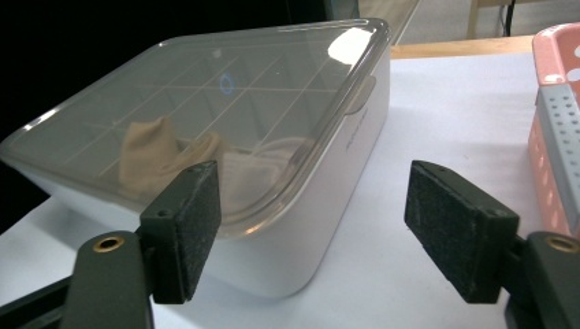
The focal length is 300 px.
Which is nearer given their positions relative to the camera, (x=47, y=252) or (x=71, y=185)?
(x=71, y=185)

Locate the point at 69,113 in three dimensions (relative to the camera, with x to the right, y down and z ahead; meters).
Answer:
(-0.243, -0.056, 0.326)

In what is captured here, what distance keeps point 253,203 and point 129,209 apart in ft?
0.248

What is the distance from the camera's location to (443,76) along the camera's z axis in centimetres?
32.0

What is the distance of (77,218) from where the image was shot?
0.299 m

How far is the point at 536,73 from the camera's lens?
0.152 metres

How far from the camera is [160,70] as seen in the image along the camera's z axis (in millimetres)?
371

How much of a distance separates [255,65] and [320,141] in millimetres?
194

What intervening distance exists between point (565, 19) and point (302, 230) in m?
2.213

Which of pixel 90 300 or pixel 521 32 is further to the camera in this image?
pixel 521 32

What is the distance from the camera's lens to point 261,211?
135 mm

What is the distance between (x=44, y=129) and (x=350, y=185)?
1.032 ft

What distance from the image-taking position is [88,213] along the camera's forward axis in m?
0.264

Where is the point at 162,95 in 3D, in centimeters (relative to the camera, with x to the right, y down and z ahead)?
(-14.2, -7.7, 33.1)

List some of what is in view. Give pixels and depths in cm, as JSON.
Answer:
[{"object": "pink slotted basket", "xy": [557, 129], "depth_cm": 12.3}]

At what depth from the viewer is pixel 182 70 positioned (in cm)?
35.9

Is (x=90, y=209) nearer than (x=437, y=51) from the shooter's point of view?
Yes

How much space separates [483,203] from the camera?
0.233ft
